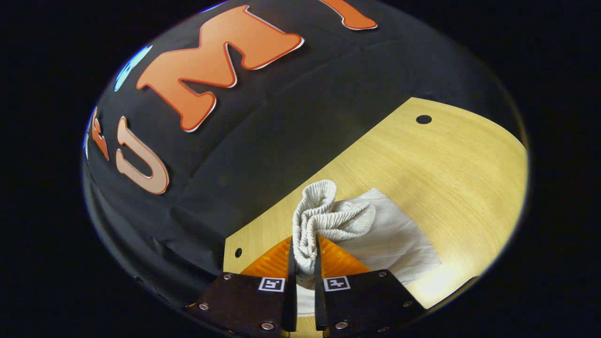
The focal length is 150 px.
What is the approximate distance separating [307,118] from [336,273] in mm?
423

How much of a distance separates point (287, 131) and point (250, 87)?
0.180 metres

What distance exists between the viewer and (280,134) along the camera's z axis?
425 millimetres

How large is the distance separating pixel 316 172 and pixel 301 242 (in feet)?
1.449

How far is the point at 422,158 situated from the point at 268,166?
1.491ft

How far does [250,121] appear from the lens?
1.213 feet

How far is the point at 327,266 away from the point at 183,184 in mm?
582

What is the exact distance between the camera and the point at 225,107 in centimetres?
31.9

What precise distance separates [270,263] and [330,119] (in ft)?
1.467

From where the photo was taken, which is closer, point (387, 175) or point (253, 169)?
point (387, 175)

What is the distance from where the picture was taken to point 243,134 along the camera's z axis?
1.276ft

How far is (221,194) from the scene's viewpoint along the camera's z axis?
505 millimetres

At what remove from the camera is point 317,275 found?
0.234 feet

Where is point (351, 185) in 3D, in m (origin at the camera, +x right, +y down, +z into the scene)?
(0.133, 0.038, 0.381)

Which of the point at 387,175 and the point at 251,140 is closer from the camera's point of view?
the point at 387,175

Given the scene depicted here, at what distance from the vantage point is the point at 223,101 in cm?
30.7

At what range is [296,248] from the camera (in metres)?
0.104

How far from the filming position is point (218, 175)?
45.6 centimetres

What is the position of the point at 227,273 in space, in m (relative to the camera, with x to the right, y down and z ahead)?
(-0.041, 0.064, 0.058)

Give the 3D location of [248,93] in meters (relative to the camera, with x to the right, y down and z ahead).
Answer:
(-0.134, -0.225, 0.312)

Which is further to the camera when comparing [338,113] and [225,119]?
[338,113]
